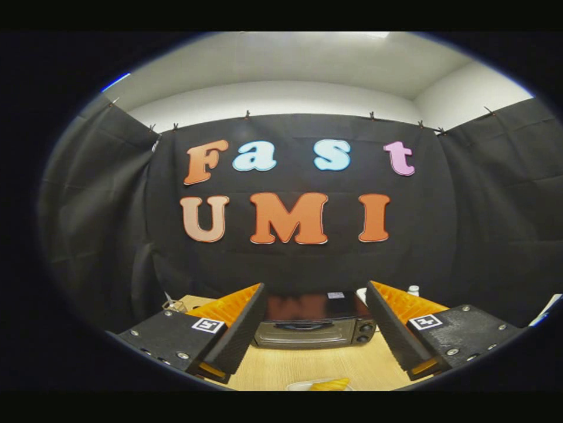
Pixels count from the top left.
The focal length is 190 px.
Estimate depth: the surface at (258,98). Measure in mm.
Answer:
1609
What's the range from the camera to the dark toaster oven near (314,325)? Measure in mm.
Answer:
412
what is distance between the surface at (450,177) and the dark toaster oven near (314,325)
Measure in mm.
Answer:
1092
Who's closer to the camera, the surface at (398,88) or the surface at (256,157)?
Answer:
surface at (256,157)
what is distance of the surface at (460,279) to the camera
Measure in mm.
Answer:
642
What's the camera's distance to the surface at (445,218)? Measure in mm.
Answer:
745
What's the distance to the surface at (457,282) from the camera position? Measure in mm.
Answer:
655
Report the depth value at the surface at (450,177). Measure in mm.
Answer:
757
